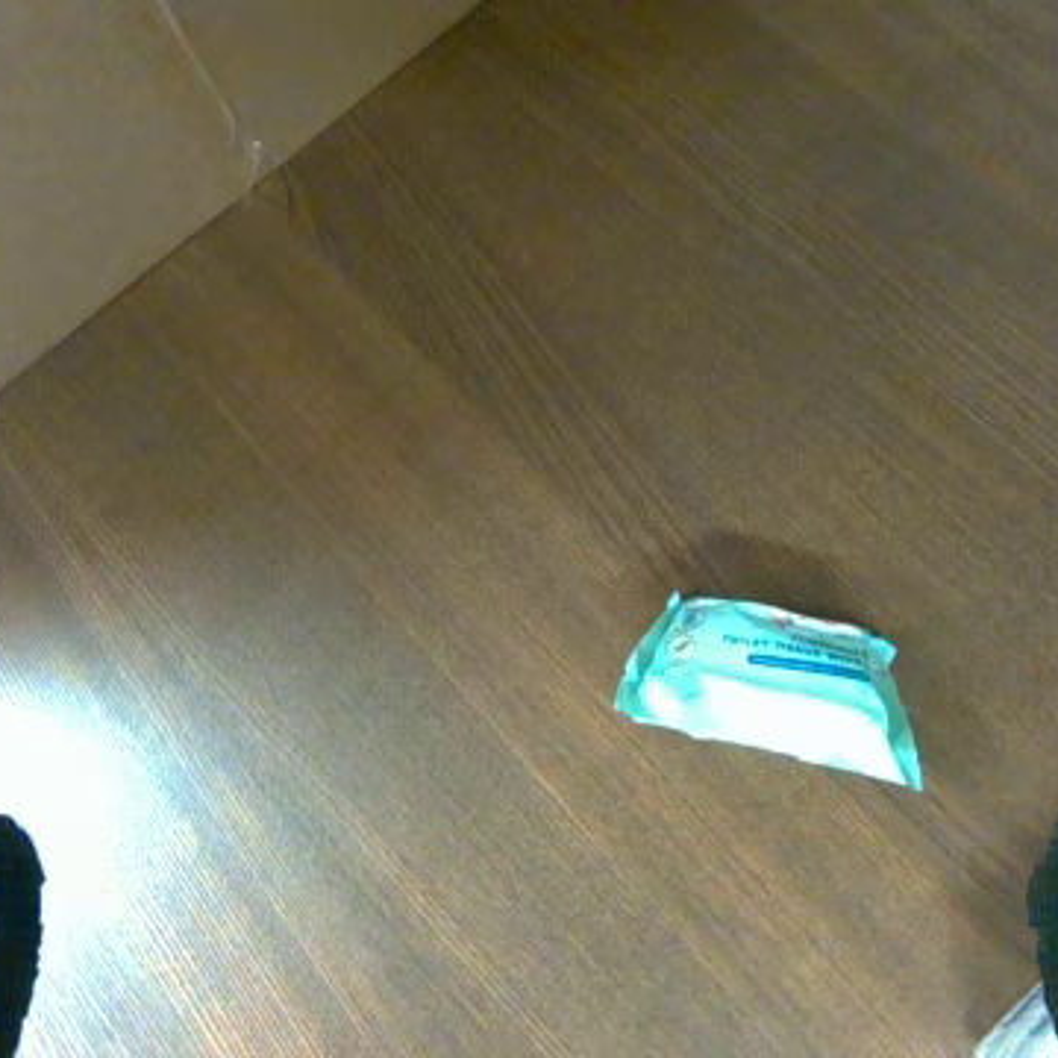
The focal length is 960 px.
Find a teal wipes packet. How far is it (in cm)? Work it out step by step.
Pixel: (762, 677)
Opposite edges: (636, 649), (903, 711)
Apparent size = sqrt((903 - 636)**2 + (711 - 649)**2) = 274 px
True size ~ 11.2 cm
Depth = focal length * true size / apparent size = 960 * 11.2 / 274 = 39.2 cm
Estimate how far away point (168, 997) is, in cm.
42.3
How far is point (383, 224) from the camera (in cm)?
53.0
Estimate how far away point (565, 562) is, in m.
0.463
